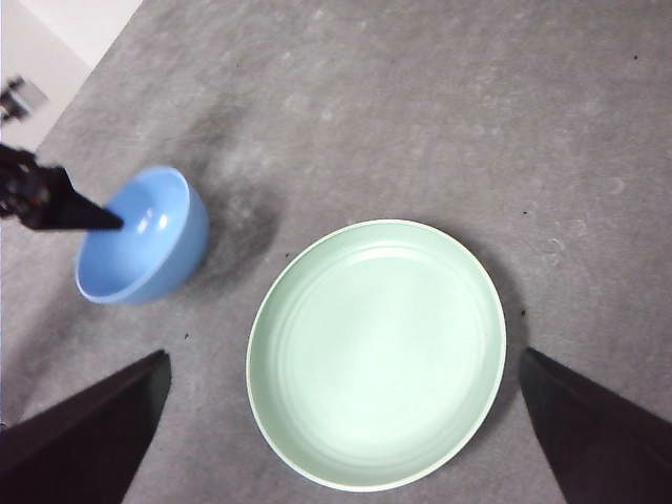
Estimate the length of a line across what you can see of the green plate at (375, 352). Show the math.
Physical size: about 19.2 cm
Edge pixels: (246, 355), (505, 355)
Size in the image = 505 - 246 = 259 px
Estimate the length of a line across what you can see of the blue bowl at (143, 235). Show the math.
Physical size: about 13.6 cm
Edge pixels: (88, 299), (196, 191)
Size in the image = sqrt((196 - 88)^2 + (299 - 191)^2) = 153 px
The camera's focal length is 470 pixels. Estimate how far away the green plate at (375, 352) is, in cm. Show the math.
Depth = focal length * physical size / size in the image = 470 * 19.2 / 259 = 34.8 cm
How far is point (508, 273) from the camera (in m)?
0.35
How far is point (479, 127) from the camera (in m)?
0.42
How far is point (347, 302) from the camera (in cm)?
38.5
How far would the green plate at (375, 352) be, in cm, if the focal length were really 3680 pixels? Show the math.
Depth = focal length * physical size / size in the image = 3680 * 19.2 / 259 = 272.8 cm
